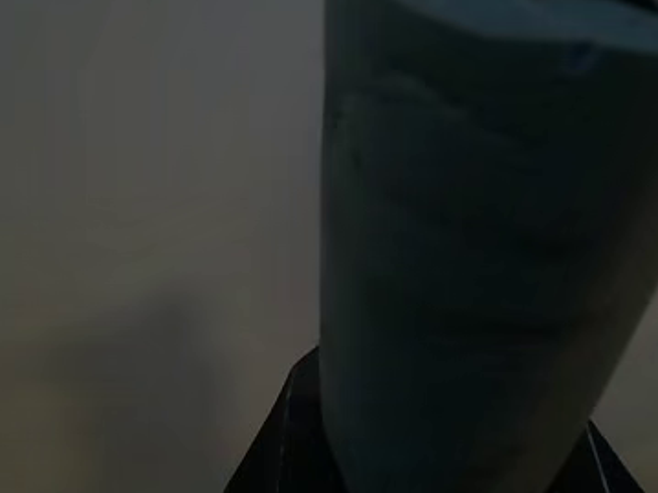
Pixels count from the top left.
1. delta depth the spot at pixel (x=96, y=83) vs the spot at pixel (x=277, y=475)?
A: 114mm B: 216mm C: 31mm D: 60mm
B
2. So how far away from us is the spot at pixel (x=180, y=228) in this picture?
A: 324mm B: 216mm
A
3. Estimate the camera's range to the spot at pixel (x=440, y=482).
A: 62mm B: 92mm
A
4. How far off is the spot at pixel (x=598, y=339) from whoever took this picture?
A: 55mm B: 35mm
A
